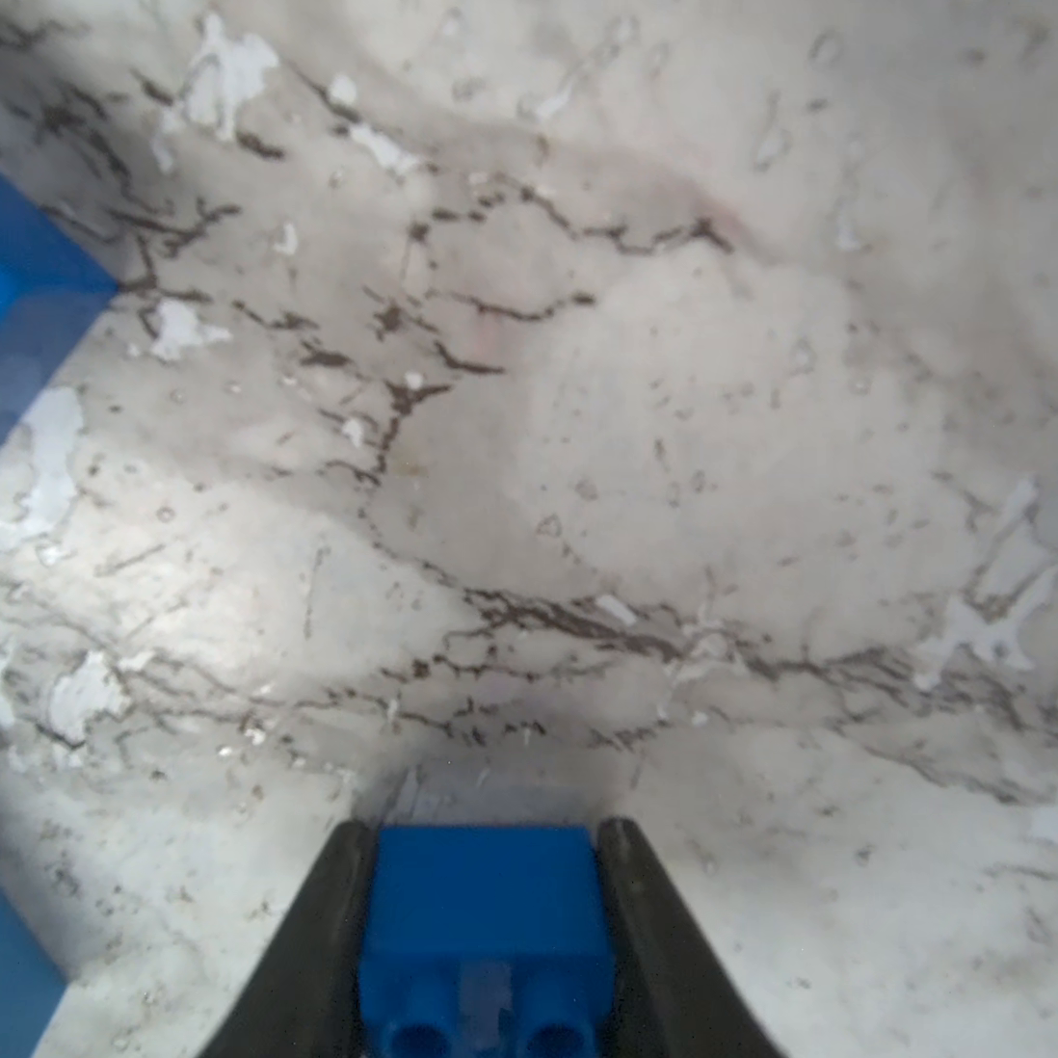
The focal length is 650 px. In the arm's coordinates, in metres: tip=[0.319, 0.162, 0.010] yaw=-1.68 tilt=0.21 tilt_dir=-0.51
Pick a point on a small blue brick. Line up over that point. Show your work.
Small blue brick: pixel (487, 950)
Going straight down, the gripper lands at: (473, 866)
Gap right in the picture ≈ 0.001 m
Gap up in the picture ≈ 0.004 m
Picture right, in the arm's axes = (cos(yaw), sin(yaw)) = (cos(-1.68), sin(-1.68)) = (-0.109, -0.994)
Picture up, in the arm's axes = (-sin(yaw), cos(yaw)) = (0.994, -0.109)
Move = gap right × picture right + gap up × picture up = 0.001 × (-0.109, -0.994) + 0.004 × (0.994, -0.109) = (0.004, -0.001) m
Target = tip + move = (0.319, 0.162) + (0.004, -0.001) = (0.323, 0.161) m
Distance to move = √(0.004² + (-0.001)²) = 0.004 m
Lined up to begin with (within 0.02 m)? 0.004 < 0.02, so yes
